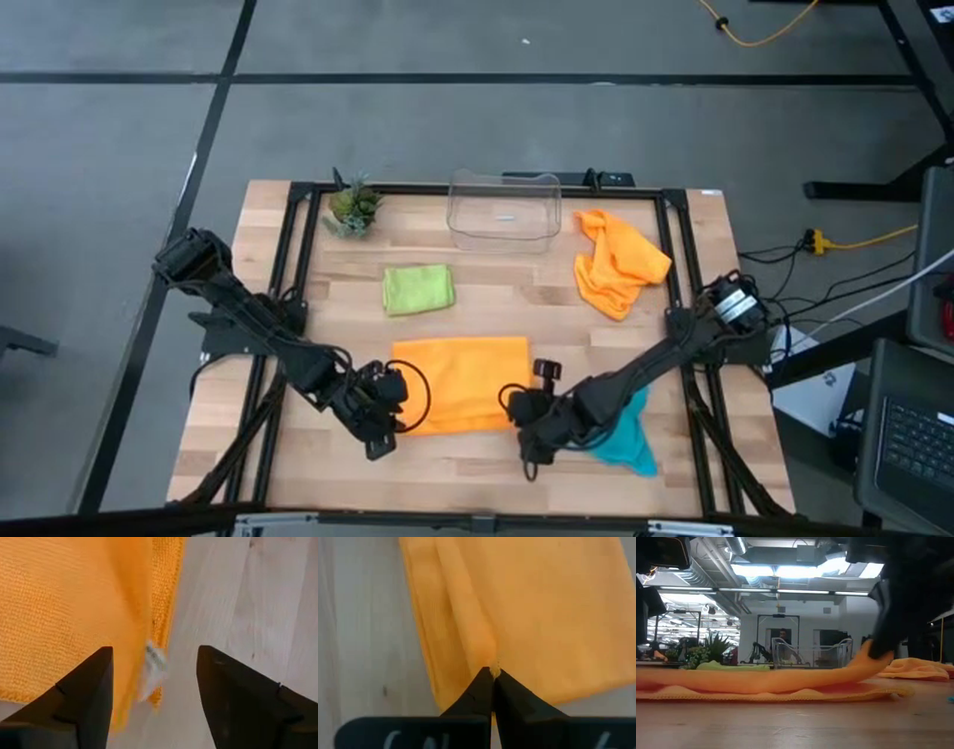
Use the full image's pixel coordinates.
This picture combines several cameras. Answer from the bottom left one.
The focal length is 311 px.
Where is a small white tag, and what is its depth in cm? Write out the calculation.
Position in the image: (149, 664)
Edge pixels: (150, 695), (158, 647)
Size in the image = √((158 - 150)² + (695 - 647)²) = 49 px
True size ≈ 2.6 cm
Depth = focal length · true size / size in the image = 311 · 2.6 / 49 = 16.5 cm
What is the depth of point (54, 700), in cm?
6.6
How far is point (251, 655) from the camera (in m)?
0.190
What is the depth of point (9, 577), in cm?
14.7
